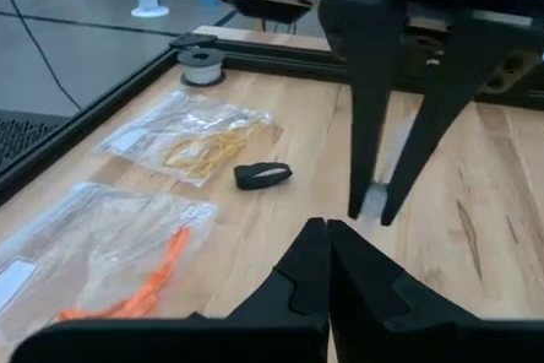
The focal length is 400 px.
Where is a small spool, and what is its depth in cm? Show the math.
Position in the image: (199, 59)
Opposite edges: (184, 68), (221, 66)
Apparent size = √((221 - 184)² + (68 - 66)²) = 37 px
Real size ≈ 5.3 cm
Depth = focal length · real size / apparent size = 400 · 5.3 / 37 = 57.3 cm
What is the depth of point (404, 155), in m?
0.143
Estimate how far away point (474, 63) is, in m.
0.132
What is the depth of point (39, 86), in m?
2.257
